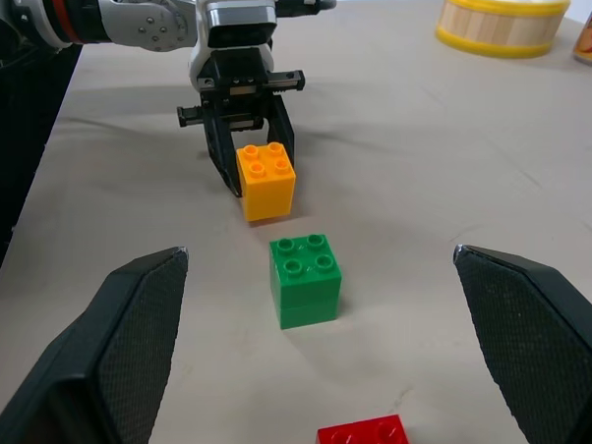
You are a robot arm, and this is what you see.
farther one between pixel <159, 268> and the green cube at <305, 279>: The green cube at <305, 279>.
farther one between pixel <380, 346> and the red cube at <364, 438>: Pixel <380, 346>.
farther one between pixel <264, 269> and pixel <130, 43>: Pixel <130, 43>.
farther one between pixel <582, 36> and pixel <38, 235>: Pixel <582, 36>.
